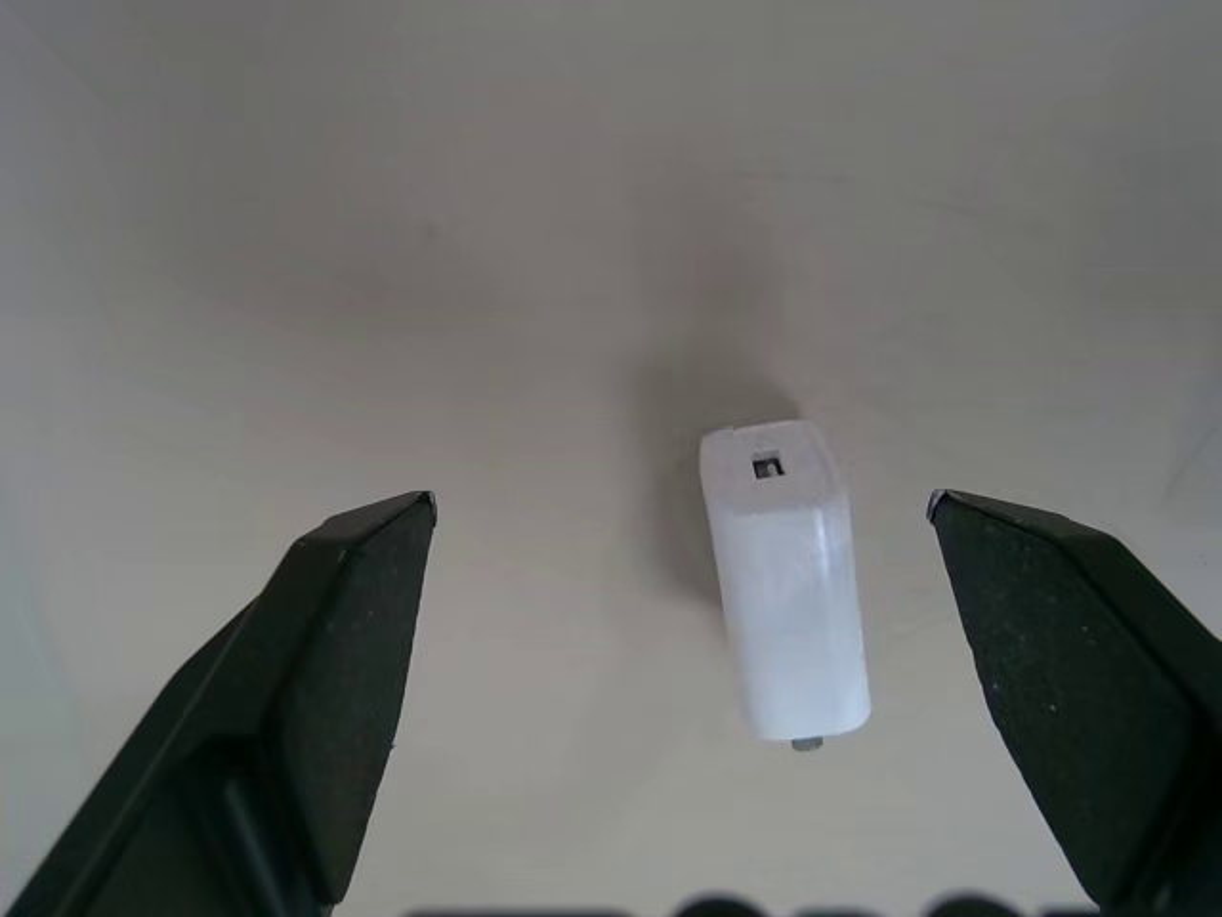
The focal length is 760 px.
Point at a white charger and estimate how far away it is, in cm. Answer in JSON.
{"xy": [774, 488], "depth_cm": 12.1}
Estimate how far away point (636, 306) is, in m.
0.13
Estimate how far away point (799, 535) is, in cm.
11.9
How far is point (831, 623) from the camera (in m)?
0.12
